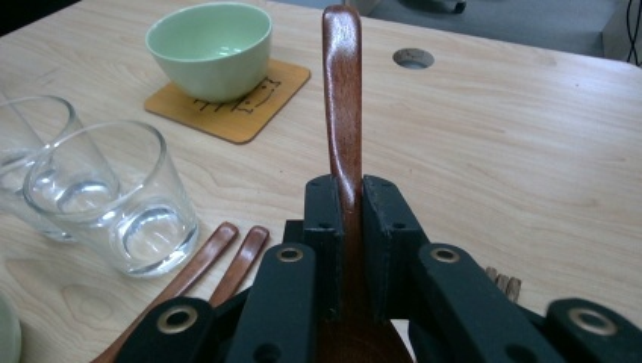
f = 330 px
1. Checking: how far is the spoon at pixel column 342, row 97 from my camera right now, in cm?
10.2
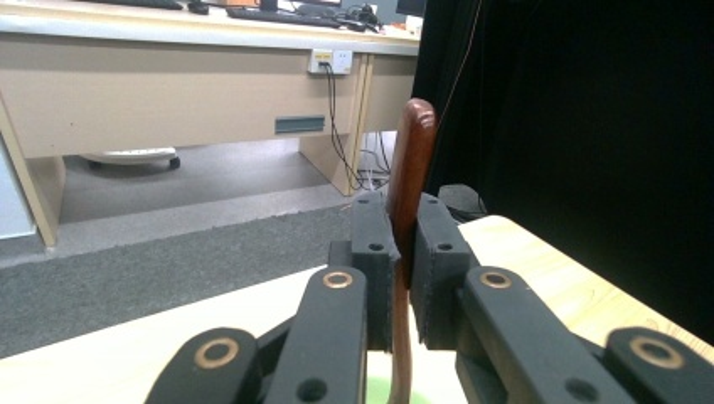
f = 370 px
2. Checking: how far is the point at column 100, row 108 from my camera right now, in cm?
110.4
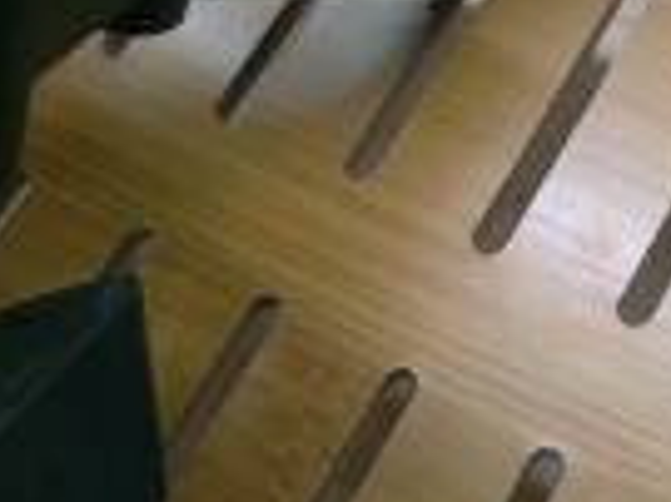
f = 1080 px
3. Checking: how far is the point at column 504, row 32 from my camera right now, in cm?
9.6
